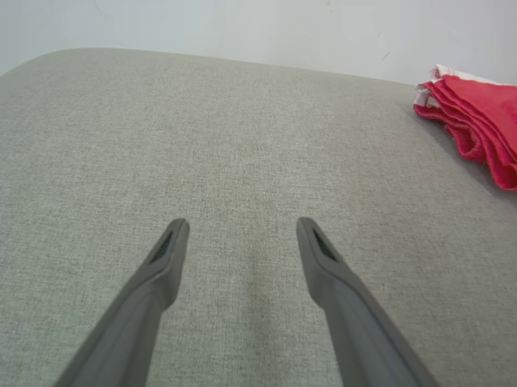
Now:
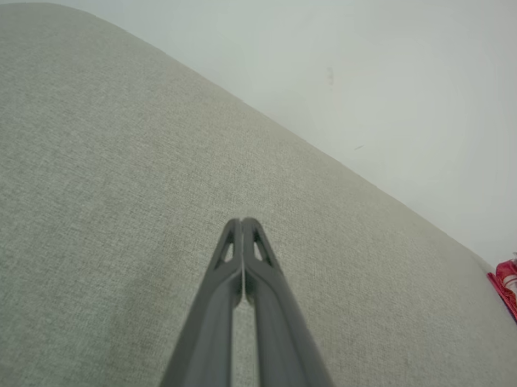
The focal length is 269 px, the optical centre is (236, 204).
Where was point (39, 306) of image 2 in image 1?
[113, 296]
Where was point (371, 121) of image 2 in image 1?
[389, 20]
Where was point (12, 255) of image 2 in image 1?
[77, 262]
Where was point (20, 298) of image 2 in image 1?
[95, 294]
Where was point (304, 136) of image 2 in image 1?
[321, 70]
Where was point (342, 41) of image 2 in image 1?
out of view
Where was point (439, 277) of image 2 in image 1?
out of view
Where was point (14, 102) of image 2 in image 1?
[37, 141]
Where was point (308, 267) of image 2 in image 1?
[365, 185]
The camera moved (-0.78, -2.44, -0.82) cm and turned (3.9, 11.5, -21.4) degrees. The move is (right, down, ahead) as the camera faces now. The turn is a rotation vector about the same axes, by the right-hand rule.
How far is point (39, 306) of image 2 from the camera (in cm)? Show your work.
Same point in image 1: (113, 296)
Lens distortion: too large to triangulate
Depth ≈ 12.4 cm
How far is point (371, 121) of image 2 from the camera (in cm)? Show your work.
Same point in image 1: (389, 20)
Lens distortion: too large to triangulate
Depth ≈ 59.9 cm
